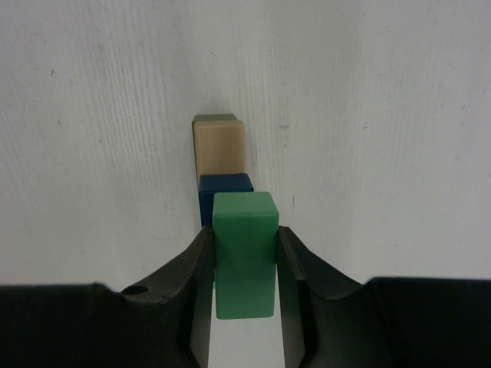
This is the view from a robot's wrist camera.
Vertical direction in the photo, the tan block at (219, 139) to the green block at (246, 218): down.
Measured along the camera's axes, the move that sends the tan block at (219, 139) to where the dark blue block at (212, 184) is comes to 0.1 in left, 1.0 in down and 0.4 in back.
